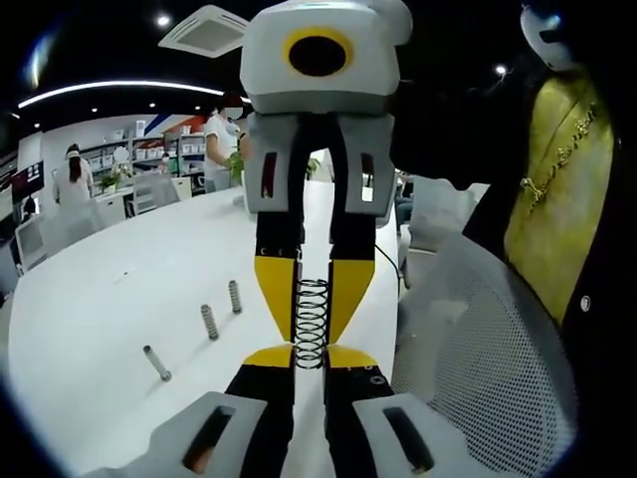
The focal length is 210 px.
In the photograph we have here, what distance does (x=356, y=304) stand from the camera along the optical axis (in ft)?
0.33

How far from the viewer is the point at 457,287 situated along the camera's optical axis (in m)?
0.25

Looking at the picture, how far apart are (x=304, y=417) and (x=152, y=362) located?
18.0 cm

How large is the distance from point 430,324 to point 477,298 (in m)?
0.09

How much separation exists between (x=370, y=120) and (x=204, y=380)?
0.30 metres

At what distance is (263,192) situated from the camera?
10.3 cm

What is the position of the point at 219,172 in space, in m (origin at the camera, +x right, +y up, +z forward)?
(-0.712, 0.570, 1.407)

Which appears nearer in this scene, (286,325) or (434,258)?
(286,325)

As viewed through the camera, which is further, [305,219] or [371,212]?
[305,219]

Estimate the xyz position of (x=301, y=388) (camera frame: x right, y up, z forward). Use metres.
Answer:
(-0.015, -0.163, 0.205)

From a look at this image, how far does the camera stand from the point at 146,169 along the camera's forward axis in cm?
357.1

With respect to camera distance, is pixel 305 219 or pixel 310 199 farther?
pixel 310 199

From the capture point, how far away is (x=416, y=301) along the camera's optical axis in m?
0.33

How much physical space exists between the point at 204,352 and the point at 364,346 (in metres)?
0.22

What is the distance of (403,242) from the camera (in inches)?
38.82

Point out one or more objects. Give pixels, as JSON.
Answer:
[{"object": "spring", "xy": [311, 319]}]

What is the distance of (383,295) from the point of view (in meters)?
0.39

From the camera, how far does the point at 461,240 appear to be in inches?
11.10
